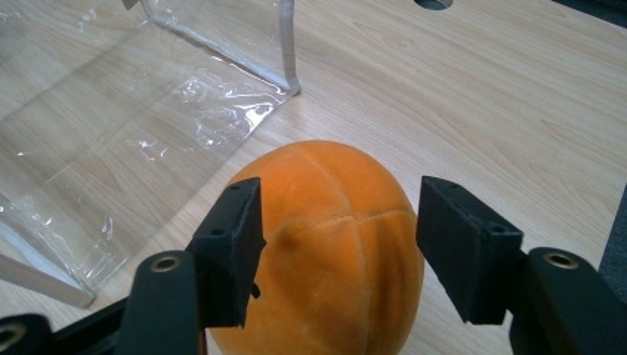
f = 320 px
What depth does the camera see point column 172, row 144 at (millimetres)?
About 284 millimetres.
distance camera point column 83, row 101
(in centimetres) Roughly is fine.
About 31 centimetres.
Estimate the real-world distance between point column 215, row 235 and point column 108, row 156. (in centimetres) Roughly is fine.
About 26 centimetres.
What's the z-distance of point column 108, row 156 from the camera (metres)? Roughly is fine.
About 0.28 metres.
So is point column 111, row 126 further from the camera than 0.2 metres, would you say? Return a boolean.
True
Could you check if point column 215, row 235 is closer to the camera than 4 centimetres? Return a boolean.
False
